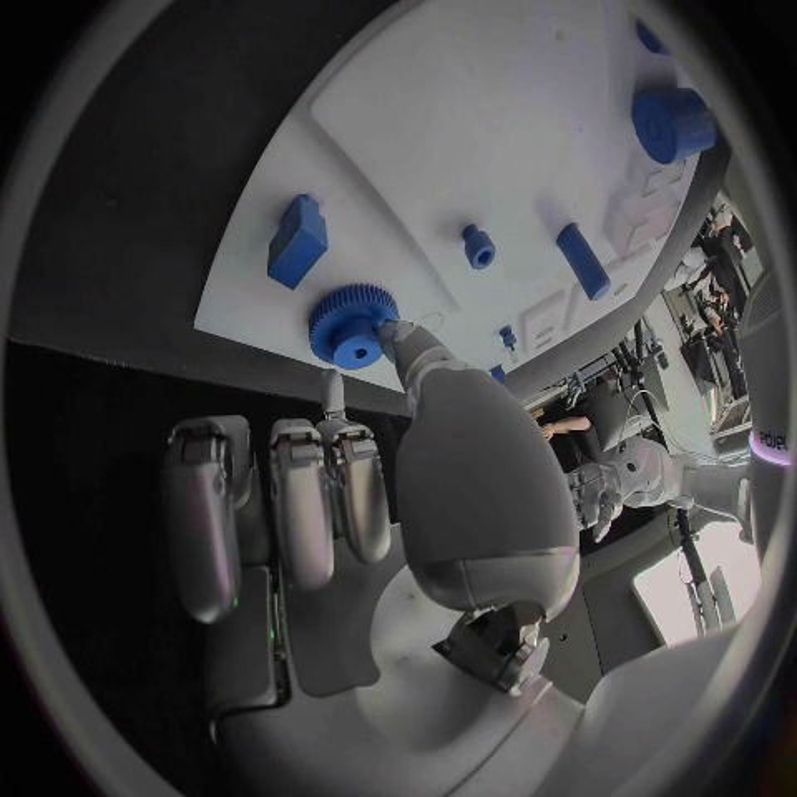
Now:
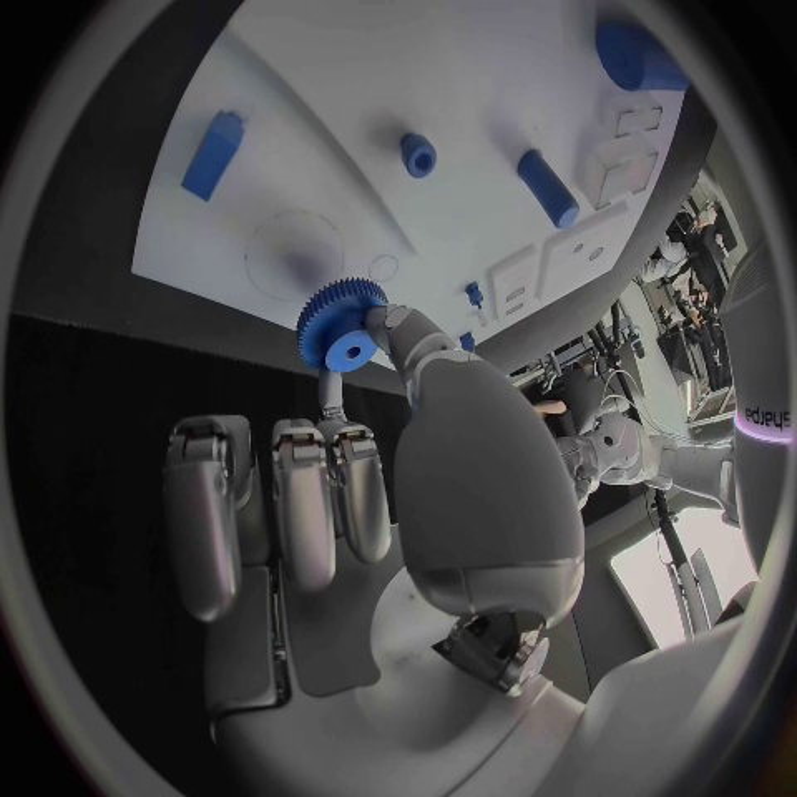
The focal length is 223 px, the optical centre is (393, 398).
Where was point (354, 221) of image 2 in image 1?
[409, 287]
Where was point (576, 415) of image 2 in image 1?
[600, 432]
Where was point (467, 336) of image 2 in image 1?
[497, 368]
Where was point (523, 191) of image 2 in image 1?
[559, 256]
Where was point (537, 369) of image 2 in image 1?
[560, 385]
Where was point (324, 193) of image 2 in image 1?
[386, 266]
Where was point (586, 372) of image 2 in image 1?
[610, 387]
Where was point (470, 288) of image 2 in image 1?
[504, 331]
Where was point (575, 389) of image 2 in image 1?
[599, 405]
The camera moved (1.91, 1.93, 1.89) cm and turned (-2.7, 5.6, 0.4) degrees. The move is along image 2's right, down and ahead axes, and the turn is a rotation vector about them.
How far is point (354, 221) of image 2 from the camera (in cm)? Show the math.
Match in image 1: (409, 287)
Lens distortion: too large to triangulate
Estimated depth: about 11.1 cm
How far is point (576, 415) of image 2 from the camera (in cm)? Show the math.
Match in image 1: (600, 432)
Lens distortion: too large to triangulate
Estimated depth: about 126.9 cm
